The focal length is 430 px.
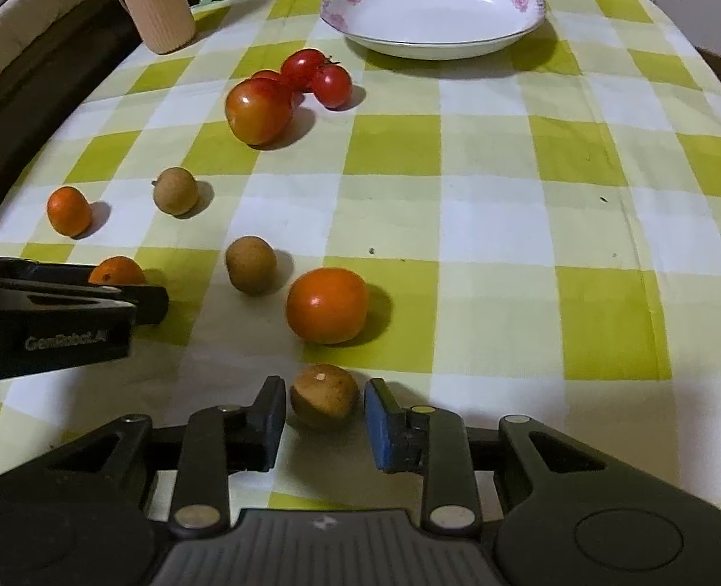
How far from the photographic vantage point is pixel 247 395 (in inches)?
6.77

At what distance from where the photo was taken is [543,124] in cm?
23.4

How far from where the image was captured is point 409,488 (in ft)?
0.486

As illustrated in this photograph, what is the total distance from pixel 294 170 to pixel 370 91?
3.38 inches

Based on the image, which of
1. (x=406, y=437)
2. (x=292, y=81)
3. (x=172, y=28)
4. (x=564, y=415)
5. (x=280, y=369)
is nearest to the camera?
(x=406, y=437)

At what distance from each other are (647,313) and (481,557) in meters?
0.166

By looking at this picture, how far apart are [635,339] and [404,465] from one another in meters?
0.129

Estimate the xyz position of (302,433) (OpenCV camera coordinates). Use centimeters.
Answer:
(-2.2, 5.5, 16.2)

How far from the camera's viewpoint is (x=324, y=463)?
6.12 inches

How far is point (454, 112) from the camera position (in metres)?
0.249

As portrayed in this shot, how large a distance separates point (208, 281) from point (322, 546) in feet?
0.565

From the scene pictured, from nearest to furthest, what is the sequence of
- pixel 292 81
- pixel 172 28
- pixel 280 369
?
pixel 280 369 → pixel 292 81 → pixel 172 28

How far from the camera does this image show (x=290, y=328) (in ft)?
0.569

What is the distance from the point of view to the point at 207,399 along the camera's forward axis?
0.172 meters

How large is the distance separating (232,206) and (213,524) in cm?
19.9

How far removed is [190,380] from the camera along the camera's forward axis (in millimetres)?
177

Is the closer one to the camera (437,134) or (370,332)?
(370,332)

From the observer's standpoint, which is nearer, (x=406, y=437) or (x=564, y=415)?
(x=406, y=437)

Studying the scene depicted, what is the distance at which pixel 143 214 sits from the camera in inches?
9.22

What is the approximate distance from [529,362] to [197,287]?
157 mm

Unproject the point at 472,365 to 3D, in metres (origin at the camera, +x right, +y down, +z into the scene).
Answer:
(0.045, 0.029, 0.169)

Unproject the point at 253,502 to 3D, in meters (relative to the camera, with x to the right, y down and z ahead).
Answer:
(-0.040, 0.081, 0.149)

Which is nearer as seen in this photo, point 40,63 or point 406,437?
point 406,437
